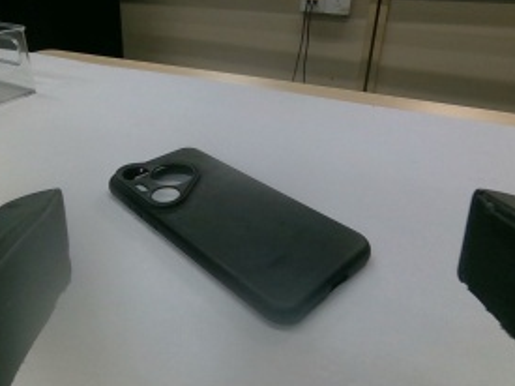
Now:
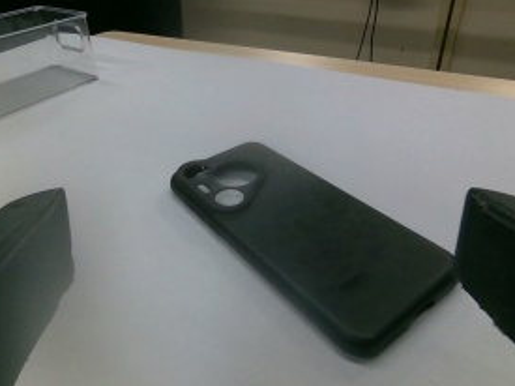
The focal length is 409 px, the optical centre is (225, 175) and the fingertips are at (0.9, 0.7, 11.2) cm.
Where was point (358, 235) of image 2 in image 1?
[283, 222]
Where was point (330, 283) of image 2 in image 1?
[257, 264]
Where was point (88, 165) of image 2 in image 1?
[25, 171]
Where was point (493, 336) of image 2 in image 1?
[399, 301]
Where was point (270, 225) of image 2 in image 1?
[204, 217]
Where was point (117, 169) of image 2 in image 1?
[55, 174]
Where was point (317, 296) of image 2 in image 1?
[245, 275]
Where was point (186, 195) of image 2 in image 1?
[124, 194]
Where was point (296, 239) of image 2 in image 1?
[227, 228]
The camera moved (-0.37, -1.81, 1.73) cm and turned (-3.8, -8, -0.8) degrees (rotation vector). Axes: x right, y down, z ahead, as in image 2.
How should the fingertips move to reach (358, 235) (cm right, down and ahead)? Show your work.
In image 1: (283, 222)
Lens distortion: small
Corrected for the turn = (283, 222) rotated by (3.8, 8, 0.8) degrees = (342, 197)
Shift in y = 197 - 235 = -38 px
Pixels from centre = 197 - 175 = 22 px
Depth = (focal length · move down - pixels from centre · move ahead) / shift = (409 · (-1.81) - 22 · 1.73) / (-38) = (-740.29 - 38.06) / (-38) = -778.35 / (-38) = 20.5 cm
Right of the camera = (x - centre x) · depth / focal length = (358 - 225) · 20.5 / 409 = 6.7 cm
Down from the camera = (y - centre y) · depth / focal length = (235 - 175) · 20.5 / 409 = 3.0 cm
From the fingertips = (right, down, depth) - fingertips = (6.7, 3.0, 20.5) - (0.9, 0.7, 11.2) = (5.8, 2.3, 9.3) cm
Between the fingers? no
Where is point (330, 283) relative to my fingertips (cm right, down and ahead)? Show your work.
In image 1: (257, 264)
Lens distortion: small
Corrected for the turn = (257, 264) rotated by (3.8, 8, 0.8) degrees = (314, 238)
Shift in y = 238 - 283 = -45 px
Pixels from centre = 238 - 175 = 63 px
Depth = (focal length · move down - pixels from centre · move ahead) / shift = (409 · (-1.81) - 63 · 1.73) / (-45) = (-740.29 - 108.99) / (-45) = -849.28 / (-45) = 18.9 cm
Right of the camera = (x - centre x) · depth / focal length = (330 - 225) · 18.9 / 409 = 4.9 cm
Down from the camera = (y - centre y) · depth / focal length = (283 - 175) · 18.9 / 409 = 5.0 cm
From the fingertips = (right, down, depth) - fingertips = (4.9, 5.0, 18.9) - (0.9, 0.7, 11.2) = (4.0, 4.3, 7.7) cm
Between the fingers? no
